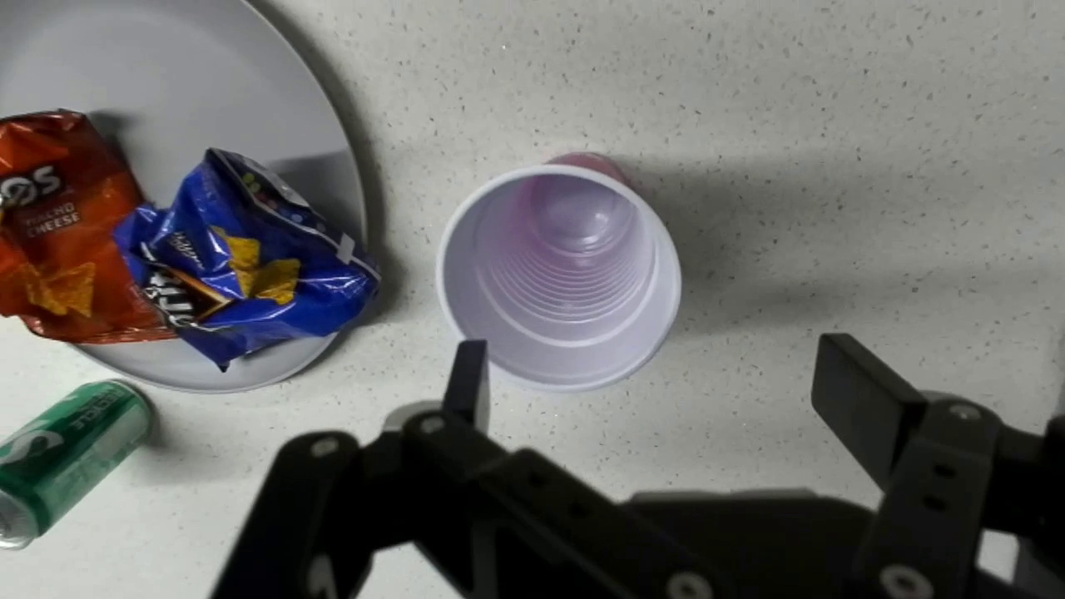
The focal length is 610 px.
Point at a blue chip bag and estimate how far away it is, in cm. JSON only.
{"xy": [253, 275], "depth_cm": 31.3}
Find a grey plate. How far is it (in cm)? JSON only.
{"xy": [186, 76], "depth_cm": 33.3}
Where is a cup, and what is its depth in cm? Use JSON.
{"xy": [556, 260], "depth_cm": 33.5}
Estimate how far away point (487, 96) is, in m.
0.320
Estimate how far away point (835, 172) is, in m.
0.313
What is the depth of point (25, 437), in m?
0.367
